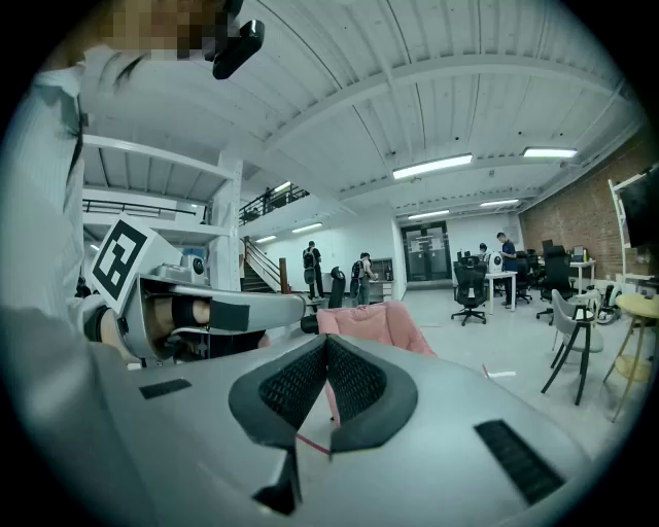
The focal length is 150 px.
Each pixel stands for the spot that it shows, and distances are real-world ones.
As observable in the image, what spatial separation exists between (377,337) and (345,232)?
3775mm

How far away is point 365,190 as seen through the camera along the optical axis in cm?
307.7

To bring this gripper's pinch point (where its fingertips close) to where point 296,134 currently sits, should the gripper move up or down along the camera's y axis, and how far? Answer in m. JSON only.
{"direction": "up", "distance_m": 1.591}

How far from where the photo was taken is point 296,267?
4856 millimetres

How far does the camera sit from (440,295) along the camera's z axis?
3.780 meters

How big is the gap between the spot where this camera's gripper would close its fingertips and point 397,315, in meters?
1.056

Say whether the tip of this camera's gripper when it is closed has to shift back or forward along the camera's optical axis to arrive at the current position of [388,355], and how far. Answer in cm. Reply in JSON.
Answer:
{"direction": "back", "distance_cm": 3.3}

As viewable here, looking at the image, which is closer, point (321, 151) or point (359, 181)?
point (321, 151)

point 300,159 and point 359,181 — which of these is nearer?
point 300,159

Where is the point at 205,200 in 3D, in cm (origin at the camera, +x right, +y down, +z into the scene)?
(-119.2, -60.2, 122.1)

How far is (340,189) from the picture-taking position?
10.818 ft

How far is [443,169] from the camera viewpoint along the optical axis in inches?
83.34

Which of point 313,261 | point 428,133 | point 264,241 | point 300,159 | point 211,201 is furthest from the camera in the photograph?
point 264,241

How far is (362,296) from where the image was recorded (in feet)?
11.143

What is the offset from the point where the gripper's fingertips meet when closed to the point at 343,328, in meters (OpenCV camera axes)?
(0.102, 0.379, 0.859)

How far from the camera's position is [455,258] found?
4186mm

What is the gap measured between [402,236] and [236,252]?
4985 mm

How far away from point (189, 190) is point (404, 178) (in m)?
3.190

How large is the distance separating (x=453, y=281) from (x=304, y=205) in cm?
508.0

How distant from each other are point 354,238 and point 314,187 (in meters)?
2.060

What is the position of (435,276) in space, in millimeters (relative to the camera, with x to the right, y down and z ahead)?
(3483, 460, 4542)

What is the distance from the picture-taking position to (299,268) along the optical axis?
15.758 ft

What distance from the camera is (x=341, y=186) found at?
3155mm

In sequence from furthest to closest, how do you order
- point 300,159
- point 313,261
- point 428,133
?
point 313,261 > point 300,159 > point 428,133

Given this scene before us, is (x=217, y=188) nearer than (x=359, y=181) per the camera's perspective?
Yes

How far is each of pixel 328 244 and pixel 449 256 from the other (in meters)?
3.913

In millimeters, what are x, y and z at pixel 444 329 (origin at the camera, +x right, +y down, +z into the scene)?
(1855, 1087, 2060)
